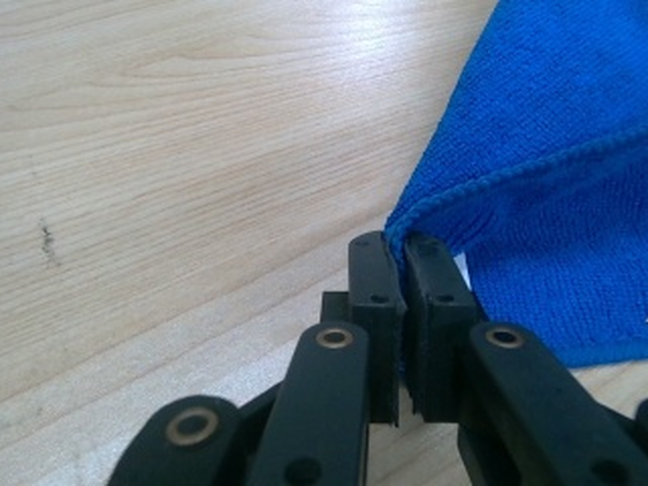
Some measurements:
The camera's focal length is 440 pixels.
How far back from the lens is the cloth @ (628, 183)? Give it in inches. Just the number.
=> 5.2
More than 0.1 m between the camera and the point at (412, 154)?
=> Yes.
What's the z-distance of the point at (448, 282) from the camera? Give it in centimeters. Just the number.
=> 8.1
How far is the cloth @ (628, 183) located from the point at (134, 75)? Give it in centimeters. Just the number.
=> 18.0
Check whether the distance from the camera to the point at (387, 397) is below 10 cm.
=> Yes.
